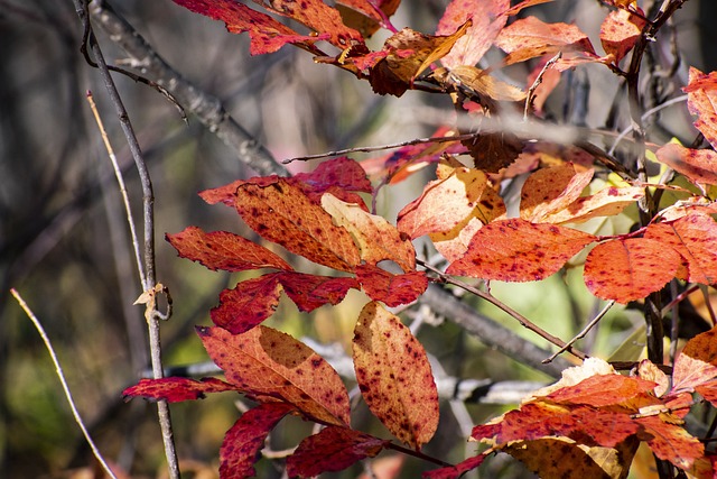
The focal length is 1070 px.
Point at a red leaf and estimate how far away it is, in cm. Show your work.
Pixel: (279, 371)
Edge pixels: (197, 330), (348, 406)
Size in the image = sqrt((348 - 197)^2 + (406 - 330)^2) = 169 px
Physical size: about 7.0 cm
Distance from the camera = focal length * physical size / size in the image = 1070 * 7.0 / 169 = 44.3 cm
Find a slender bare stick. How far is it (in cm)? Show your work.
Pixel: (583, 332)
Edge pixels: (546, 362), (614, 302)
Size in the image = sqrt((614 - 546)^2 + (362 - 302)^2) = 91 px
Physical size: about 3.7 cm
Distance from the camera = focal length * physical size / size in the image = 1070 * 3.7 / 91 = 43.5 cm
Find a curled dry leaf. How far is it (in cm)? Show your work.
Pixel: (394, 376)
Edge pixels: (366, 304), (422, 443)
Size in the image = sqrt((422 - 366)^2 + (443 - 304)^2) = 150 px
Physical size: about 6.1 cm
Distance from the camera = focal length * physical size / size in the image = 1070 * 6.1 / 150 = 43.5 cm
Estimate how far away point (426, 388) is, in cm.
43.7
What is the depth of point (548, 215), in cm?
45.8
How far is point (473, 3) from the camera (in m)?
0.483
